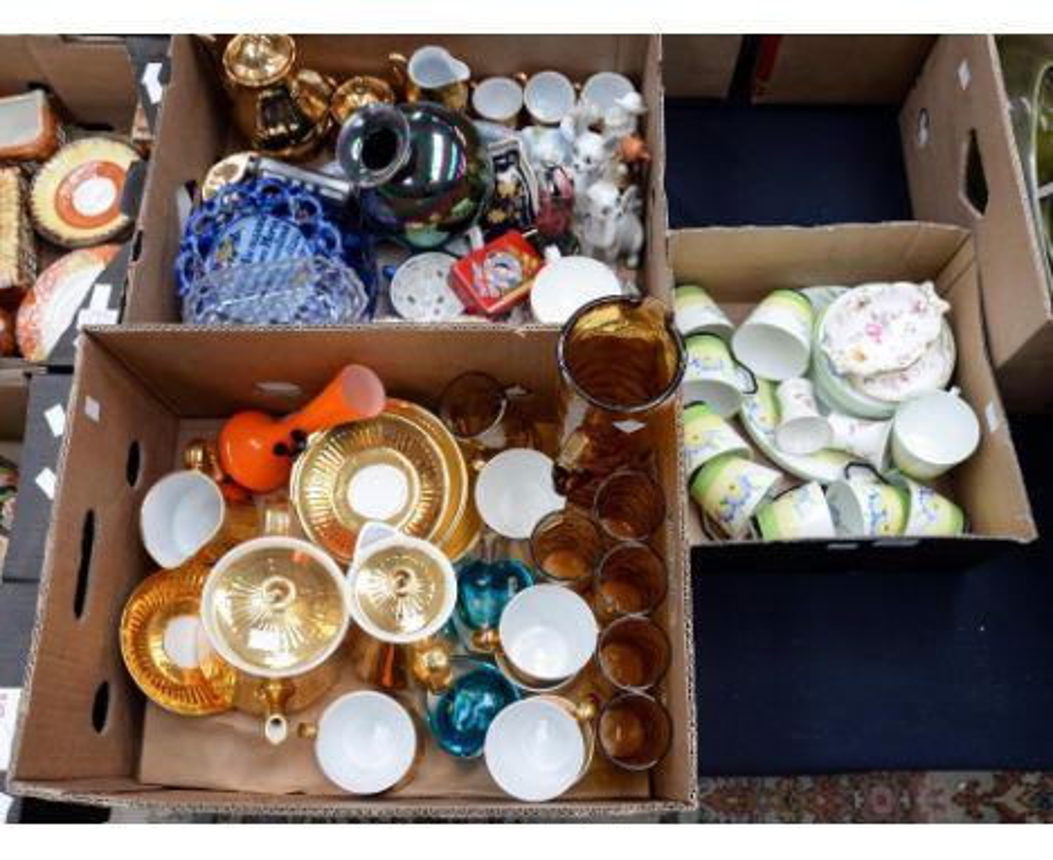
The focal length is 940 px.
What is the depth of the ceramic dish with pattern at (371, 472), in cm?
95.9
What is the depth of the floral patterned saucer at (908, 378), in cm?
109.3
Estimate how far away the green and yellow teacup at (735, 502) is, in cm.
101.2
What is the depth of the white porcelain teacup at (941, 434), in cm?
106.5
